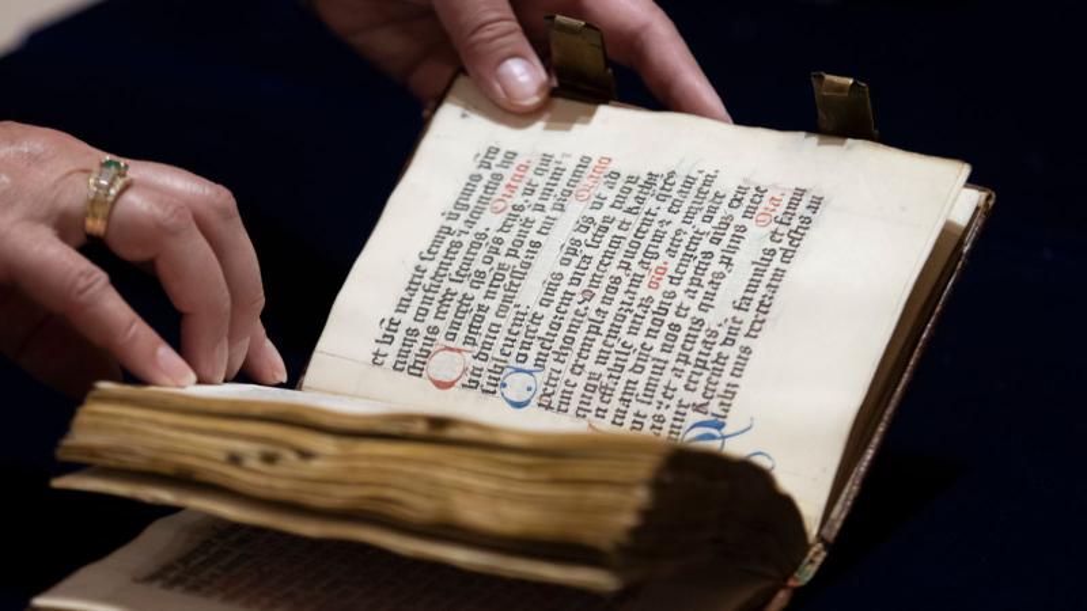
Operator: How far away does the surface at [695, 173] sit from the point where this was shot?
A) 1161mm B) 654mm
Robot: B) 654mm
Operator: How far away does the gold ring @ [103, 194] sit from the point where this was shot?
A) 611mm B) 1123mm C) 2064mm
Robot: A) 611mm
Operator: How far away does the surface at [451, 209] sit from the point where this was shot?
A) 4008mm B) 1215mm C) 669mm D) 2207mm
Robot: C) 669mm
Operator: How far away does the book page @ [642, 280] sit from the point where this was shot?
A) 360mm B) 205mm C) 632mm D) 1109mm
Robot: C) 632mm
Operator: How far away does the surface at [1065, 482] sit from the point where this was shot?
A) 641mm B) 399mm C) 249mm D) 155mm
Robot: A) 641mm
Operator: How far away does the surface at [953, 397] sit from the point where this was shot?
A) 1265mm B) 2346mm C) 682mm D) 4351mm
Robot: C) 682mm
